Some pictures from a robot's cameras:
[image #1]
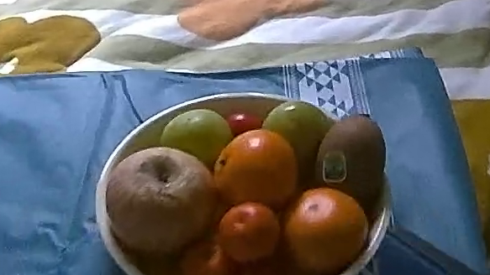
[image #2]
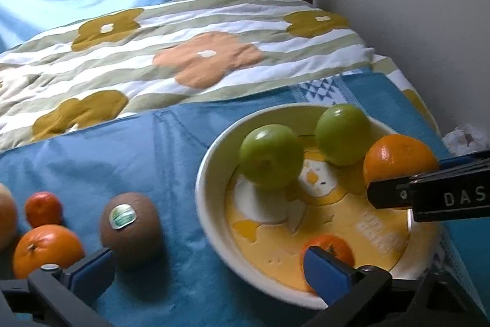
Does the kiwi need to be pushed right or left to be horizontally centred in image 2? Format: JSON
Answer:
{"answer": "right"}
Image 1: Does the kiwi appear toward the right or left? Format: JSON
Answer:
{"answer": "right"}
